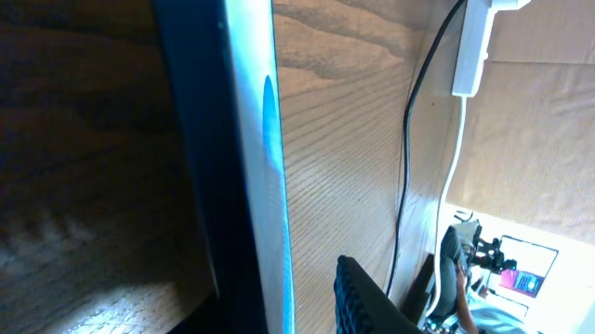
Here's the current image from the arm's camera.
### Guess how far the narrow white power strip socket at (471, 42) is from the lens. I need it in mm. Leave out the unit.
357

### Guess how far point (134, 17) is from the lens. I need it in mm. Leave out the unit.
71

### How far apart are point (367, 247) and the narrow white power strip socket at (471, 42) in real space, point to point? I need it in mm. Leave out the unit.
281

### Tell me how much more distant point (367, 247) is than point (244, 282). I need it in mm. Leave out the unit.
188

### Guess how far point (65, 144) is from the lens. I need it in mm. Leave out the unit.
65

